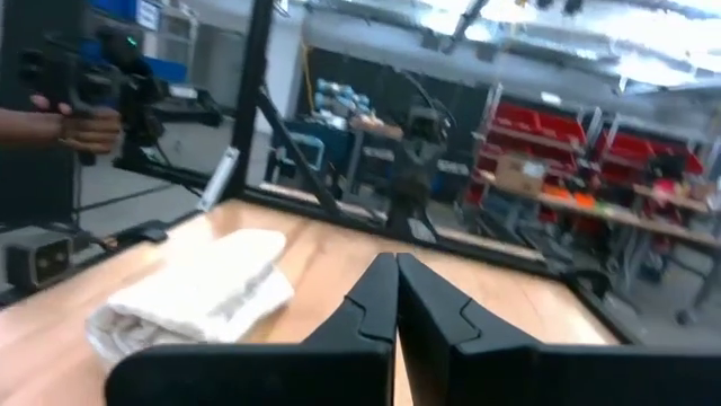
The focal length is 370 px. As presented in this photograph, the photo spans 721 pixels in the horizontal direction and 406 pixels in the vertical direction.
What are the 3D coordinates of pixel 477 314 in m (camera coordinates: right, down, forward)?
(0.022, 0.021, 0.070)

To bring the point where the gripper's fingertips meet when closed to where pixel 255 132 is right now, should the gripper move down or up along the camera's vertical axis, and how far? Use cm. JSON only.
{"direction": "up", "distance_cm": 17.1}

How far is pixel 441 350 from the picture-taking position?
2.53 inches

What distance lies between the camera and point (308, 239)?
657mm

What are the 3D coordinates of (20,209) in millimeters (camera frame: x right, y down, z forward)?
(-1693, 16, 1809)

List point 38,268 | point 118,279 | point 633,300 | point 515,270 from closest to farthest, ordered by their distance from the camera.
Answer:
point 38,268 < point 118,279 < point 515,270 < point 633,300

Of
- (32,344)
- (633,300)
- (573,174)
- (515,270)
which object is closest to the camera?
(32,344)

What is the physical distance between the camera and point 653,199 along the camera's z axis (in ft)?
10.38

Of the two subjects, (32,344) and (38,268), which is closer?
(32,344)

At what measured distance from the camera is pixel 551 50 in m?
3.91

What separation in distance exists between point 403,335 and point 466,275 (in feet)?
2.00

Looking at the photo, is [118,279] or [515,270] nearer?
[118,279]

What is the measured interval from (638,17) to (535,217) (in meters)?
2.39

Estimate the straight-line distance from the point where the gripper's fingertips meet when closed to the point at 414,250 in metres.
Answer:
0.62

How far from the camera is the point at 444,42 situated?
393.3cm

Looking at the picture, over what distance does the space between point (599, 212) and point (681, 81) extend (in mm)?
2474

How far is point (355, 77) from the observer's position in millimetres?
3775

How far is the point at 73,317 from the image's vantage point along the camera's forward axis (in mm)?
342

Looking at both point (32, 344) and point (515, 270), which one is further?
point (515, 270)

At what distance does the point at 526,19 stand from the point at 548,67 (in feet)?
1.80

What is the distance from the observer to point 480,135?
3.79 m

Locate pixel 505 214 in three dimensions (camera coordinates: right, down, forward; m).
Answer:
(1.343, 0.083, 3.412)

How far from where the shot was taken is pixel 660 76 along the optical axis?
3.89 meters

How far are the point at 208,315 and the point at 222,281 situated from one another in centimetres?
3.9

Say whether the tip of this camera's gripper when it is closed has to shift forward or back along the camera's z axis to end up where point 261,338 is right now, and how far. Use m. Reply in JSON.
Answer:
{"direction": "forward", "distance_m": 0.269}

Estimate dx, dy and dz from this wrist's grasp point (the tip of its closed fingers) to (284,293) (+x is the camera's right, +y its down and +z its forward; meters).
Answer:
(-0.100, 0.084, 0.318)

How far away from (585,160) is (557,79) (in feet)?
3.35
